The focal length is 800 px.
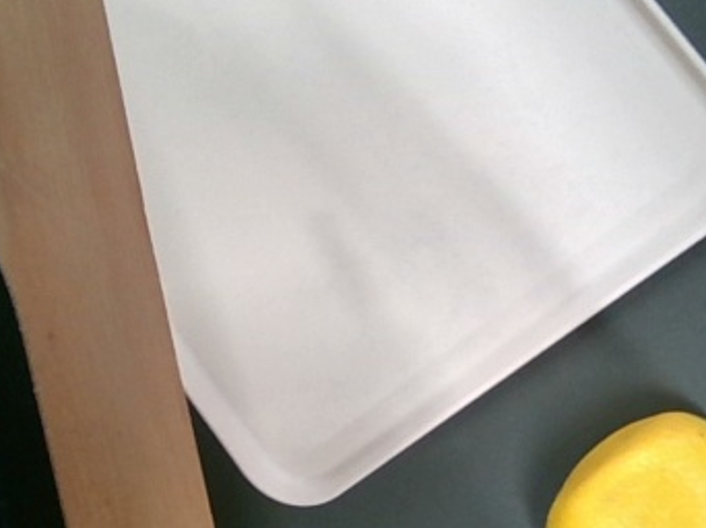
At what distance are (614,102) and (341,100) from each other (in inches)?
4.57

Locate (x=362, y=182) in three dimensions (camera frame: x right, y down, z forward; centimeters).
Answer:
(0.4, -3.6, 35.7)

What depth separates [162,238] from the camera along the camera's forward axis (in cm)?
39.0

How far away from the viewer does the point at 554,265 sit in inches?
13.14

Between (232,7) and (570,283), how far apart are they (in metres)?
0.196

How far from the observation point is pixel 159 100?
0.384m

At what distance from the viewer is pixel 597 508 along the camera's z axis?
301 millimetres

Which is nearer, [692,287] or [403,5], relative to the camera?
[692,287]

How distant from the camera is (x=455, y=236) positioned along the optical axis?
0.346 m

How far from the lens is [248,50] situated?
14.47 inches

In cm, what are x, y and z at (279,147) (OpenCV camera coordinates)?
(-3.3, -5.3, 36.7)

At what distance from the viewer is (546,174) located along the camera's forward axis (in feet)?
1.089

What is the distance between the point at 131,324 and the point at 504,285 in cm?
18.7

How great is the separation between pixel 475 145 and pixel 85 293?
0.201 m

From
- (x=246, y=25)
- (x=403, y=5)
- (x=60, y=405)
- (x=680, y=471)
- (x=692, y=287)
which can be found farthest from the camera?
(x=246, y=25)

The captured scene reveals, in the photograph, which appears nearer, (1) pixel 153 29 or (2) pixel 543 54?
(2) pixel 543 54

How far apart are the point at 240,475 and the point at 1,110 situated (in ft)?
0.852

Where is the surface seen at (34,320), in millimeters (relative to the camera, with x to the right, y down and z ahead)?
(-67, 12, 168)

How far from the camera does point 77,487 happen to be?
0.547 ft

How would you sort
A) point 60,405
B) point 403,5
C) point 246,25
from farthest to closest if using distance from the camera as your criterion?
point 246,25, point 403,5, point 60,405

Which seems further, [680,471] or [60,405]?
[680,471]

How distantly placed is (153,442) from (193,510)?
22 mm

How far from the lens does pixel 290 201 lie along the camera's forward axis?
0.369 meters
